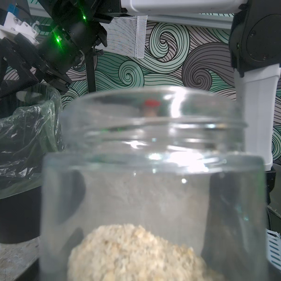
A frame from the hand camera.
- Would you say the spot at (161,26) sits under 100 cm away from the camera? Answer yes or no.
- Yes.
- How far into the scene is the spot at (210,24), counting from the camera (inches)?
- 20.6 in.
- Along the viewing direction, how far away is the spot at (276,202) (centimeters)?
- 44.1 cm.
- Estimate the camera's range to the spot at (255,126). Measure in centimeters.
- 26.3 cm.
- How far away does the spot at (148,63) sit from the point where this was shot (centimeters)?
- 68.6 cm.
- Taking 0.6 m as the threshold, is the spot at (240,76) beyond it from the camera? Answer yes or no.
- No.
